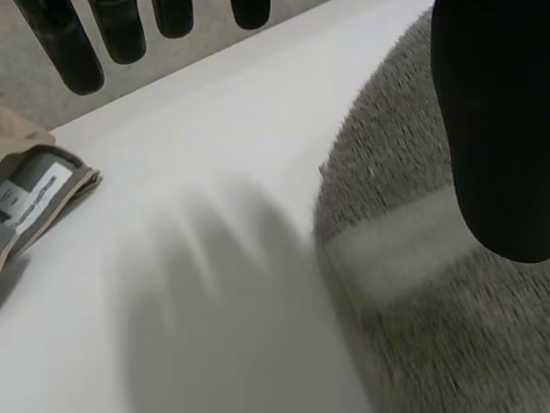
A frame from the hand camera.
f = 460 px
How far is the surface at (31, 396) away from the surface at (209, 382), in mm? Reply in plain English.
The surface at (209, 382) lies at a distance from the surface at (31, 396) of about 84 mm.
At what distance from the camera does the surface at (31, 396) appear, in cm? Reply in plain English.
The surface at (31, 396) has a depth from the camera of 19.4 cm.
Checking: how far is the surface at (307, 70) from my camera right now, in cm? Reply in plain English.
The estimated depth of the surface at (307, 70) from the camera is 42.4 cm.
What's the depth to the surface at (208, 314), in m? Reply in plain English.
Seen from the camera, the surface at (208, 314) lies at a depth of 0.200 m.
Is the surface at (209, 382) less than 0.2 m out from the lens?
yep
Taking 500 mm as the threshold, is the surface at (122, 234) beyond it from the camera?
nope
